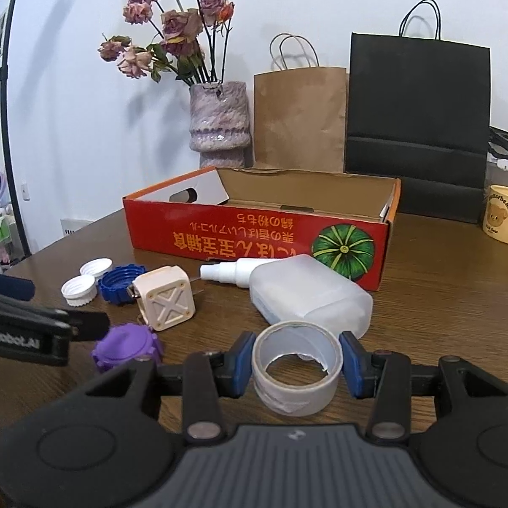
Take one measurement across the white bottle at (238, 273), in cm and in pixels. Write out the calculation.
Physical size ≈ 2.6 cm
Endpoints: (238, 259), (238, 286)
Size in pixels = 286 − 259 = 27 px
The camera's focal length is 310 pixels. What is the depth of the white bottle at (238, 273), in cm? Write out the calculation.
Distance from the camera = focal length × physical size ÷ size in pixels = 310 × 2.6 ÷ 27 = 29.9 cm
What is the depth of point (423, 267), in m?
0.349
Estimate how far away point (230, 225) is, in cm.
31.7
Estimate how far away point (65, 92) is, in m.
0.793
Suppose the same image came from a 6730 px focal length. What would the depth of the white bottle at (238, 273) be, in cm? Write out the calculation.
Distance from the camera = focal length × physical size ÷ size in pixels = 6730 × 2.6 ÷ 27 = 648.1 cm
